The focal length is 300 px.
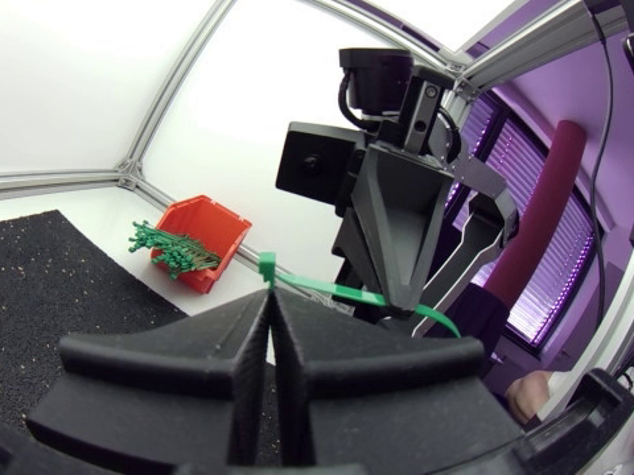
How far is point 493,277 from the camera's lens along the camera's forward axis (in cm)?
213.1

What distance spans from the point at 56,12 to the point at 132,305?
20.21 inches

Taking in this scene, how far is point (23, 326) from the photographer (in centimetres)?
19.6

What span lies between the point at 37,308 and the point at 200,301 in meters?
0.305

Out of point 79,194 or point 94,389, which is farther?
point 79,194

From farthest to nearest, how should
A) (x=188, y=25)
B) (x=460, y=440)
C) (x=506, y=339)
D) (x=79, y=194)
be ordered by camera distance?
(x=506, y=339) > (x=188, y=25) > (x=79, y=194) > (x=460, y=440)

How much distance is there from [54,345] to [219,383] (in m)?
0.335

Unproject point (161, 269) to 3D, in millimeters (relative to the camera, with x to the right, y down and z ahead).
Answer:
(-293, 66, 516)

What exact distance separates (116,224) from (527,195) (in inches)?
128.67

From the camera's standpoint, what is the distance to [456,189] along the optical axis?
2.499m

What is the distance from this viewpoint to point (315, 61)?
711 mm

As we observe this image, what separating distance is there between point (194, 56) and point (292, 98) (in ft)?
1.036

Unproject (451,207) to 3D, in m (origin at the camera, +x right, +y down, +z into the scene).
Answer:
(1.223, -0.246, 2.521)

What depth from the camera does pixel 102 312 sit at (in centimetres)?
31.4

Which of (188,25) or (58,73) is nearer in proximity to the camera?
(58,73)

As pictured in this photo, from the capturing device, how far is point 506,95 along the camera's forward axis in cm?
209.1

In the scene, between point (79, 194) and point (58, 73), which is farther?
point (79, 194)

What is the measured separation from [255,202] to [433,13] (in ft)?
2.242

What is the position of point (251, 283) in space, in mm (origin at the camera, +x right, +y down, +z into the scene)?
(-159, 114, 721)

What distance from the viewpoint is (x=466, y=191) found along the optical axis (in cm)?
244.4

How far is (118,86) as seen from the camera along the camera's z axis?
0.525 meters

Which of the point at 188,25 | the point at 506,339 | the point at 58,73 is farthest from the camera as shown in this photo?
the point at 506,339

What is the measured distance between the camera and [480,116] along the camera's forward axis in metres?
2.310
